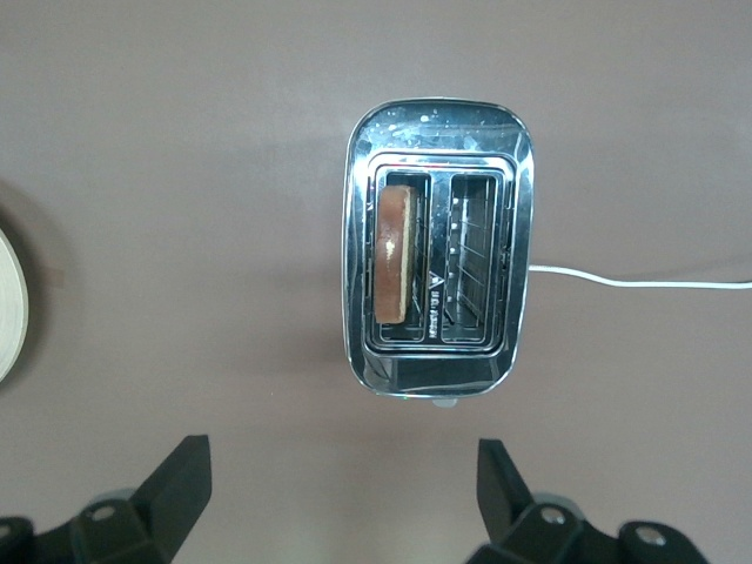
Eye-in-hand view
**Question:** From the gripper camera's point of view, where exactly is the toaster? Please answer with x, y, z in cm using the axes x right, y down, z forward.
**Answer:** (4.9, -3.0, 37.2)

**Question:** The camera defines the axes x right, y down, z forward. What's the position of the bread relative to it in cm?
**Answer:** (1.4, -2.3, 34.6)

